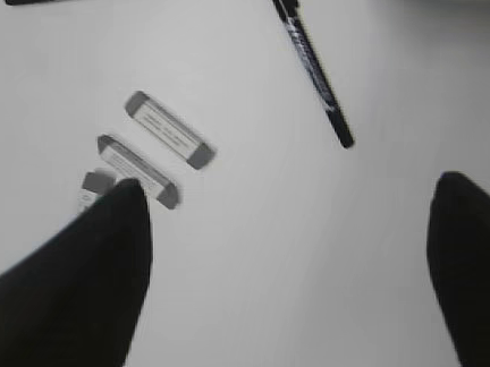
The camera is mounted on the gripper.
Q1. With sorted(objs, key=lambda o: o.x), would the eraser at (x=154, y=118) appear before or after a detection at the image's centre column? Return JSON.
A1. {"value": "before"}

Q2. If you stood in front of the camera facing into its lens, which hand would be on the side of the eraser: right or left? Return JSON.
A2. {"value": "right"}

